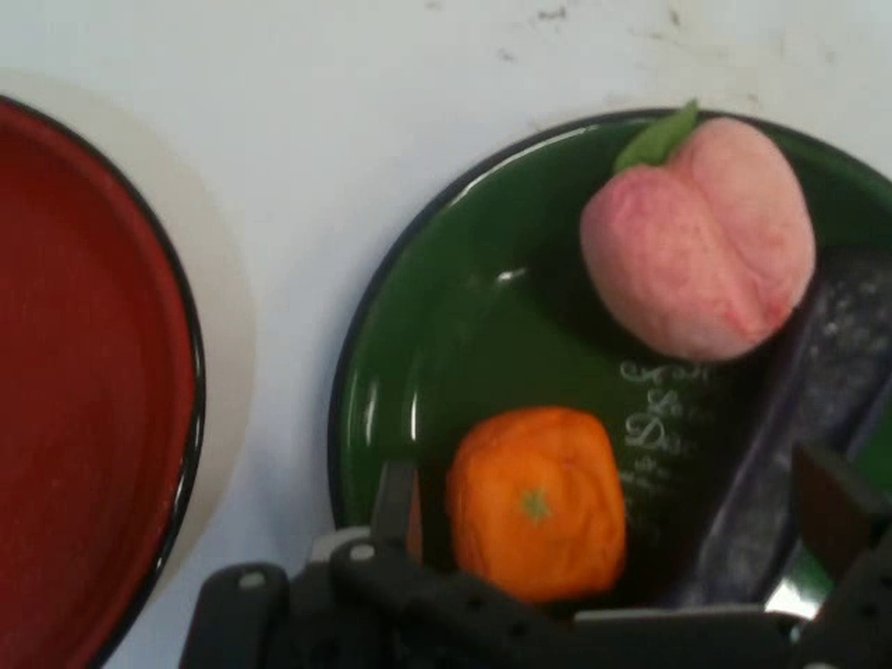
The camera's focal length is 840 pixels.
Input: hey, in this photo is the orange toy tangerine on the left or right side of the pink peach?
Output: Left.
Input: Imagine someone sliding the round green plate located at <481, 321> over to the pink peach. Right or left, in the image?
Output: Right.
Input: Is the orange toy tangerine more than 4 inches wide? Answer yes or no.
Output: No.
